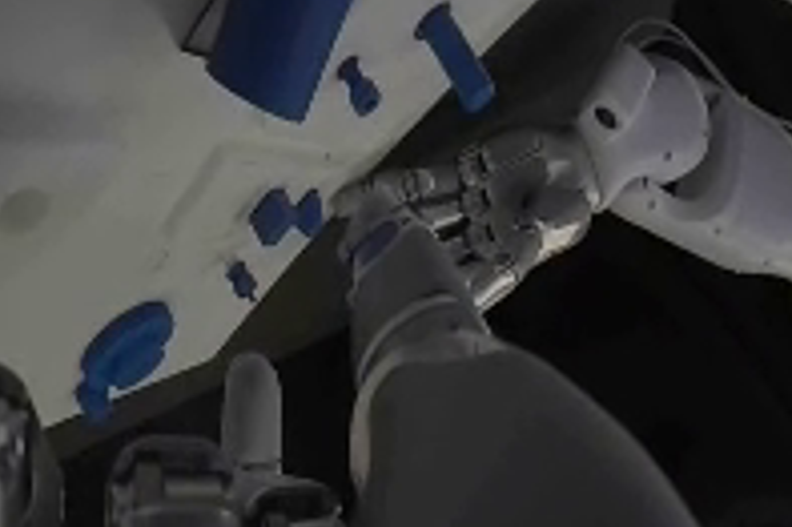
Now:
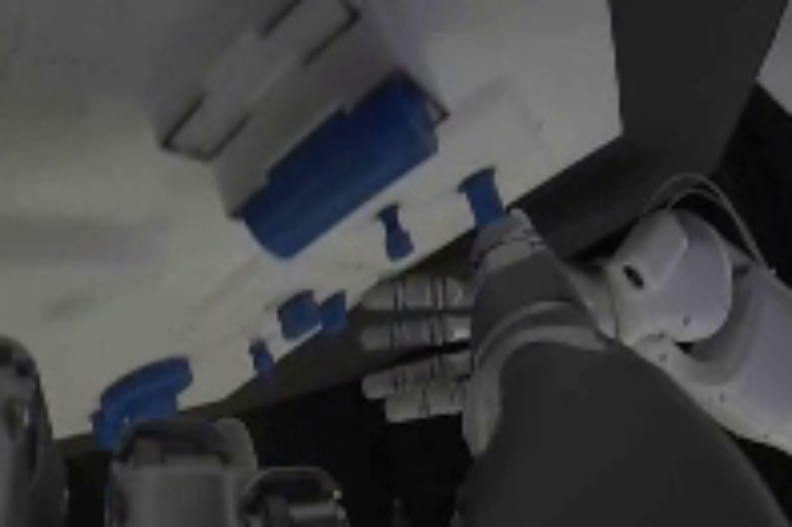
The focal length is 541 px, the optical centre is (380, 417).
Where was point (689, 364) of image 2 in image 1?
[677, 205]
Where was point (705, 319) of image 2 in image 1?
[686, 152]
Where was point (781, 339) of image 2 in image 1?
[766, 161]
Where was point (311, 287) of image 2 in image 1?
[282, 184]
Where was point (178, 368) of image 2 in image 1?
[158, 311]
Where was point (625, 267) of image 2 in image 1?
[596, 109]
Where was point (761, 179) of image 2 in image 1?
[715, 41]
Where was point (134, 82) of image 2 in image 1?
out of view
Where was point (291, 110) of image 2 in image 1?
out of view
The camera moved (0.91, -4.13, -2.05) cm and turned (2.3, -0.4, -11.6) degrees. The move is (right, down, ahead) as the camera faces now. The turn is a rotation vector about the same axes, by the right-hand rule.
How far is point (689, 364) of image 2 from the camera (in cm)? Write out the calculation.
Match in image 1: (677, 205)
Lens distortion: too large to triangulate
Depth ≈ 40.6 cm
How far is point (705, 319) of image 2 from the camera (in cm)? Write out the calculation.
Match in image 1: (686, 152)
Lens distortion: too large to triangulate
Depth ≈ 37.7 cm
